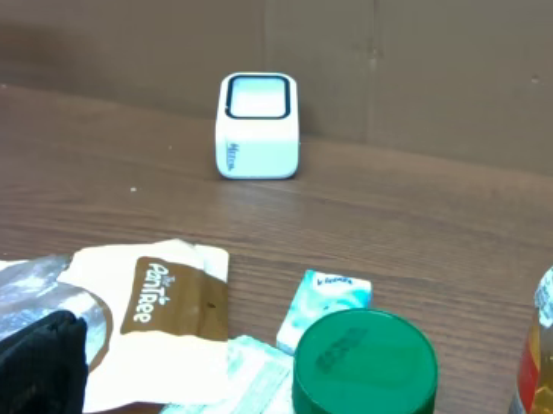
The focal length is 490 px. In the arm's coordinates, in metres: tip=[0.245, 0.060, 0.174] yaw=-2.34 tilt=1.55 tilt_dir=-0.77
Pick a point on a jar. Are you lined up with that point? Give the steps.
Jar: pixel (365, 369)
Spot straight below the gripper: below the picture
Offset right in the picture ≈ 0.014 m
Offset up in the picture ≈ 0.085 m
Picture right, in the arm's axes = (cos(yaw), sin(yaw)) = (cos(-2.34), sin(-2.34)) = (-0.696, -0.718)
Picture up, in the arm's axes = (-sin(yaw), cos(yaw)) = (0.718, -0.696)
Move = offset right × picture right + offset up × picture up = 0.014 × (-0.696, -0.718) + 0.085 × (0.718, -0.696) = (0.051, -0.069) m
New position = tip + move = (0.245, 0.060) + (0.051, -0.069) = (0.296, -0.009) m
Length of the move = √(0.051² + (-0.069)²) = 0.086 m
Lined up (within 0.02 m)? 0.086 ≥ 0.02, so no
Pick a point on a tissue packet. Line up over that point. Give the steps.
Tissue packet: pixel (330, 293)
Spot straight below the gripper: below the picture
Offset right in the picture ≈ -0.002 m
Offset up in the picture ≈ 0.199 m
Picture right, in the arm's axes = (cos(yaw), sin(yaw)) = (cos(-2.34), sin(-2.34)) = (-0.696, -0.718)
Picture up, in the arm's axes = (-sin(yaw), cos(yaw)) = (0.718, -0.696)
Move = offset right × picture right + offset up × picture up = -0.002 × (-0.696, -0.718) + 0.199 × (0.718, -0.696) = (0.144, -0.137) m
New position = tip + move = (0.245, 0.060) + (0.144, -0.137) = (0.389, -0.077) m
Length of the move = √(0.144² + (-0.137)²) = 0.199 m
Already lined up (within 0.02 m)? 0.199 ≥ 0.02, so no
